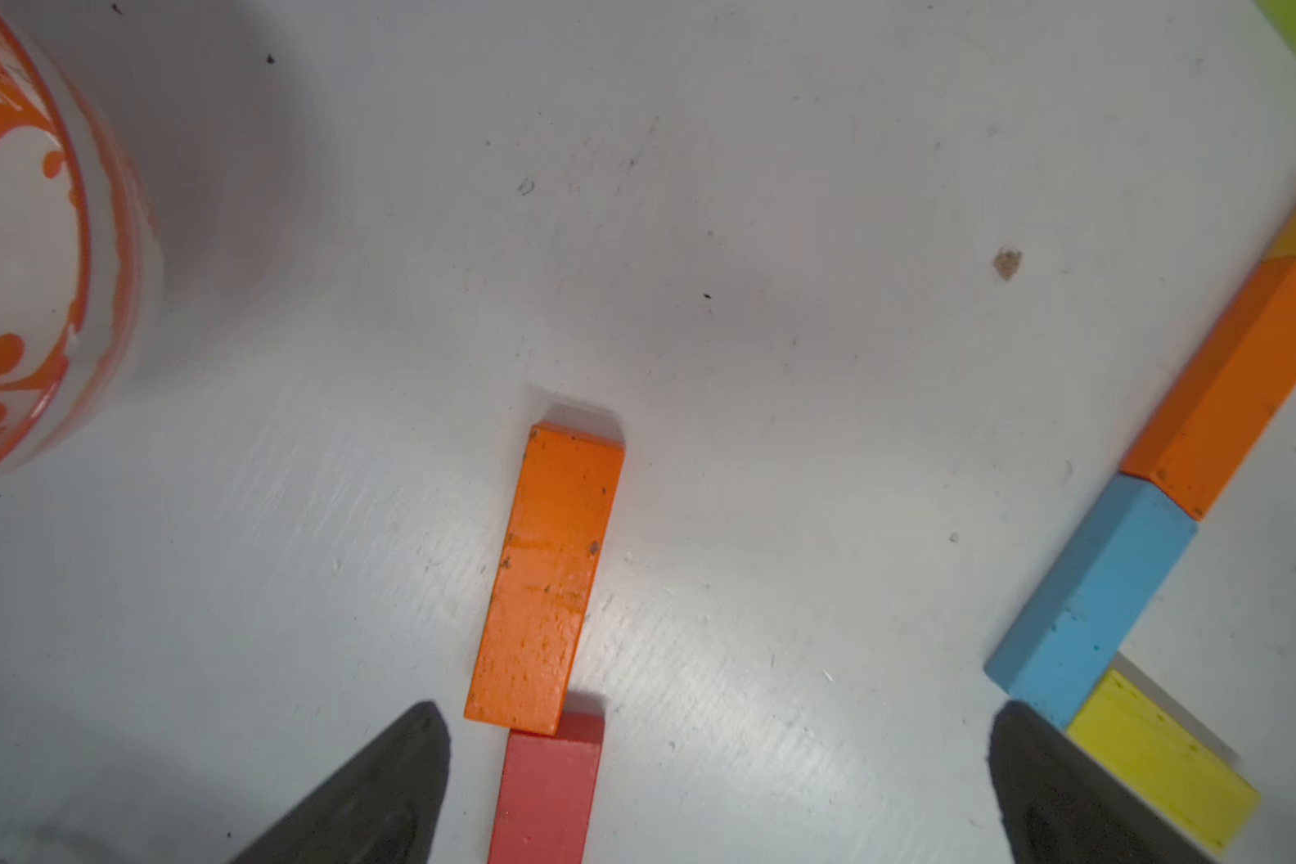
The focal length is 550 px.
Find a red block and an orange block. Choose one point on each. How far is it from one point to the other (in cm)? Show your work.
Red block: at (550, 767), depth ≈ 18.0 cm
Orange block: at (572, 466), depth ≈ 17.4 cm
Gap across the image ≈ 9.3 cm
Depth gap = 18.0 - 17.4 = 0.6 cm
Distance = √(gap across the image² + depth gap²) = √(9.3² + 0.6²) = 9.3 cm
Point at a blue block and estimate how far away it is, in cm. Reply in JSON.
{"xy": [1057, 650], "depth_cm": 19.6}
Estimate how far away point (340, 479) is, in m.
0.18
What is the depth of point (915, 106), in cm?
18.9
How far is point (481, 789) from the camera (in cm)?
19.0
